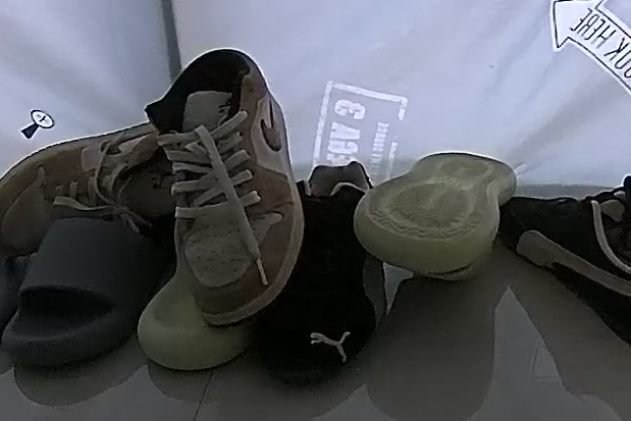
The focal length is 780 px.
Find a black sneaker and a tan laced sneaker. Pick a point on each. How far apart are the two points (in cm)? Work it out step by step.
Black sneaker: pixel (616, 248), depth ≈ 58.8 cm
Tan laced sneaker: pixel (219, 118), depth ≈ 59.3 cm
Gap in the image plane ≈ 33.1 cm
Depth gap = 59.3 - 58.8 = 0.5 cm
Straight-line distance = sqrt(gap in the image plane^2 + depth gap^2) = sqrt(33.1^2 + 0.5^2) = 33.1 cm
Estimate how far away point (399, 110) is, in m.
0.742
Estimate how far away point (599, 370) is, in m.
0.567
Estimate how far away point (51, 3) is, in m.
0.665
